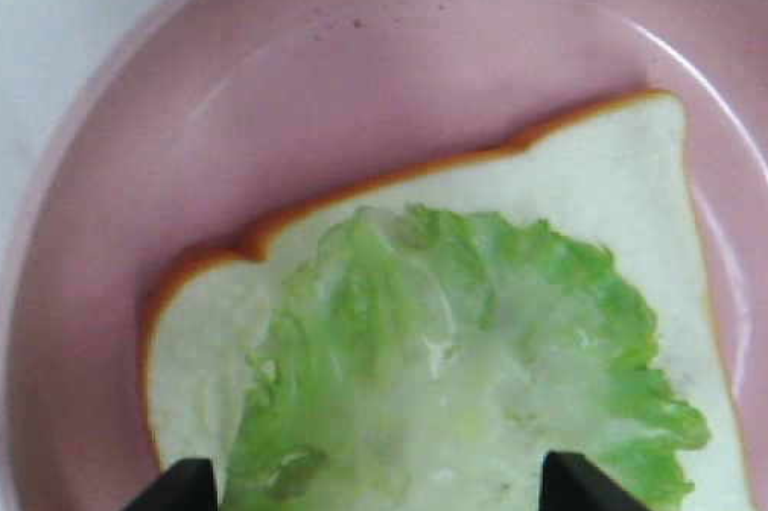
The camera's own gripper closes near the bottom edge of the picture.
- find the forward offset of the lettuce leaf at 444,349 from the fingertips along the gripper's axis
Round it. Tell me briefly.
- That'd be 4 centimeters.
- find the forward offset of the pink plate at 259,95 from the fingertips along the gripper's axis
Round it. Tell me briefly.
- That'd be 7 centimeters.
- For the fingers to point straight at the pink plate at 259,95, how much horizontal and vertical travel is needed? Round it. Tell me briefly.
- 2 centimeters to the left and 6 centimeters up, roughly.
